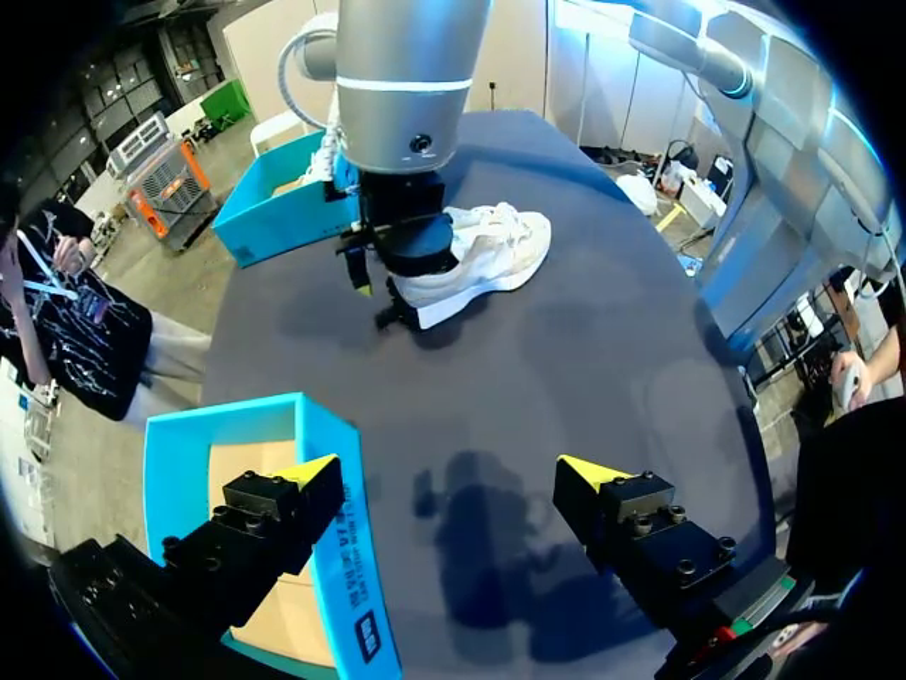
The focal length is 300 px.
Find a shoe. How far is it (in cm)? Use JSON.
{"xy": [489, 248], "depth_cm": 37.7}
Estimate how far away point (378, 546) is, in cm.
29.9
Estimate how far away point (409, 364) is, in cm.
41.3
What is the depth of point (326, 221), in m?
0.529
